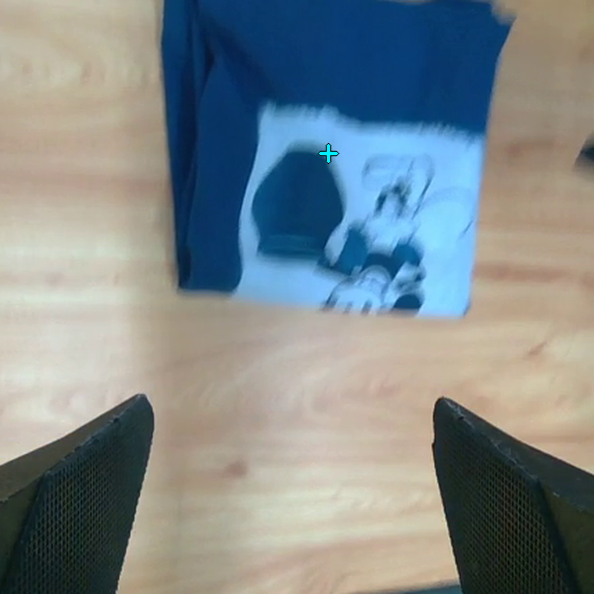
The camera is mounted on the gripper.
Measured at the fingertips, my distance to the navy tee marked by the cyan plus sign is 22.9 cm.
